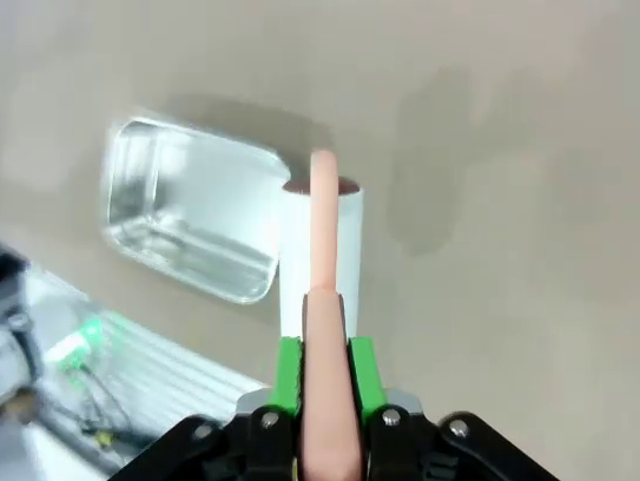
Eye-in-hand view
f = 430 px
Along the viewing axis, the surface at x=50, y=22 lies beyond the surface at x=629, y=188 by 0.138 meters.
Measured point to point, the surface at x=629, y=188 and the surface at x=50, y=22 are 0.654 meters apart.
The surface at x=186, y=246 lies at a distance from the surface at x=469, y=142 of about 0.280 meters.
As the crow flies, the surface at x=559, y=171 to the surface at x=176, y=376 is 0.657 meters.
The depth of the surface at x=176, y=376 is 0.691 meters.
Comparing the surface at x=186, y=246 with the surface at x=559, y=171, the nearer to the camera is the surface at x=559, y=171.
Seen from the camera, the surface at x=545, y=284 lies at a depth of 0.322 meters.
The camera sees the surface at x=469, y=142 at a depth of 0.316 meters.
